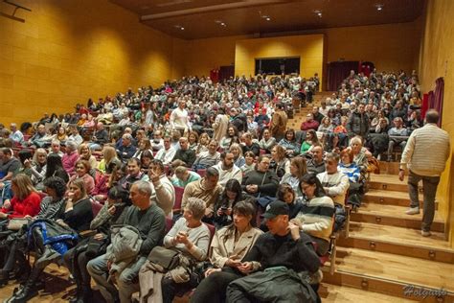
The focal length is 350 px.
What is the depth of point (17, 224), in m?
3.182
